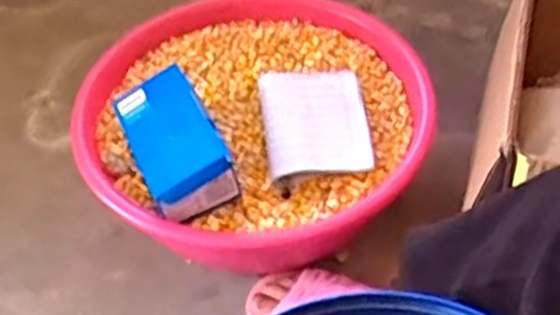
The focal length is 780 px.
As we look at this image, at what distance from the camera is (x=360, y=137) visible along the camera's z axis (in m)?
0.794

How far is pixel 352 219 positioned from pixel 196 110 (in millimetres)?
177

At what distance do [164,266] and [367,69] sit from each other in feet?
1.002

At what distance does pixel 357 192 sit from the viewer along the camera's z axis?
752 millimetres

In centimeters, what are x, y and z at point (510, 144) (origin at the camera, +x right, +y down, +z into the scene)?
(19.2, -1.1, 64.0)

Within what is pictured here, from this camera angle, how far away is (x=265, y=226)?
728mm

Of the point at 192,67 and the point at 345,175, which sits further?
the point at 192,67

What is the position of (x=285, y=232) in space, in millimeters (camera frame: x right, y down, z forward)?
(6, 69, 716)

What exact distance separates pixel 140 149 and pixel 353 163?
206 millimetres

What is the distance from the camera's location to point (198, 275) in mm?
814

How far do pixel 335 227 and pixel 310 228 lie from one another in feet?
0.077

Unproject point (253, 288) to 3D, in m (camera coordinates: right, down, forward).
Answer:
(-0.026, 0.130, 0.780)

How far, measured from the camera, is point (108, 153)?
78.8 centimetres

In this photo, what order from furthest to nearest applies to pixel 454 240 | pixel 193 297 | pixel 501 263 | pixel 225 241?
pixel 193 297, pixel 225 241, pixel 454 240, pixel 501 263

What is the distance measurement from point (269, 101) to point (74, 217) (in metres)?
0.252

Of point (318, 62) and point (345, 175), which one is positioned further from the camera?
point (318, 62)

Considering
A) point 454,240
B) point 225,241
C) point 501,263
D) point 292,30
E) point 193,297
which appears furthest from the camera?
point 292,30

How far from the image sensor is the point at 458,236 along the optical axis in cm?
50.0

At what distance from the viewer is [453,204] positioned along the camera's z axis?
898mm

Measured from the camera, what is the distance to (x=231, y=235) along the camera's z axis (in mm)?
704

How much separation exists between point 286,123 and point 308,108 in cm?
3.1

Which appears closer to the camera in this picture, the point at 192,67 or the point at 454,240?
the point at 454,240

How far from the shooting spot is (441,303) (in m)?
0.486
